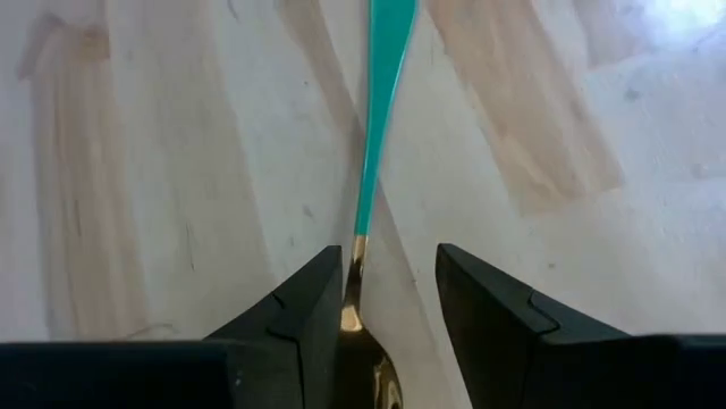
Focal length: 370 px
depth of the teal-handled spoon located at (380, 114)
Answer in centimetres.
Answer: Roughly 14.1 centimetres
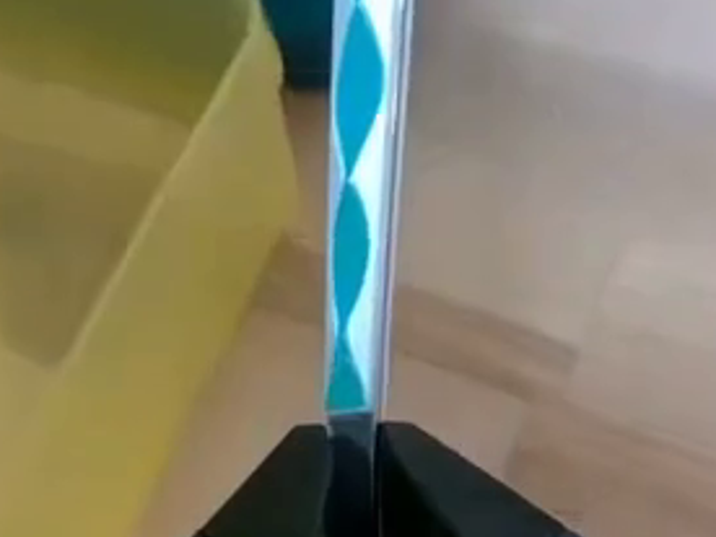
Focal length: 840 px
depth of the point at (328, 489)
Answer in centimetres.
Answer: Roughly 8.8 centimetres
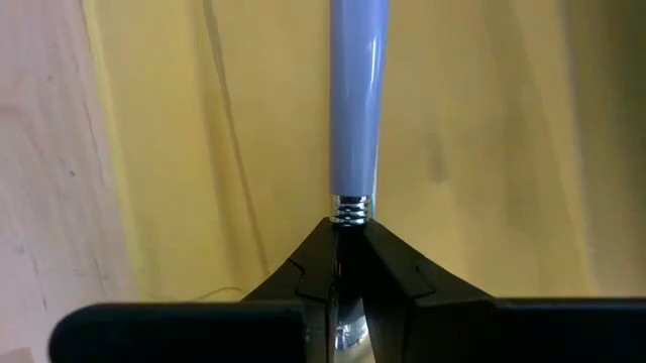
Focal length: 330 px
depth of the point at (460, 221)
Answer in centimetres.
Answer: Roughly 14.7 centimetres
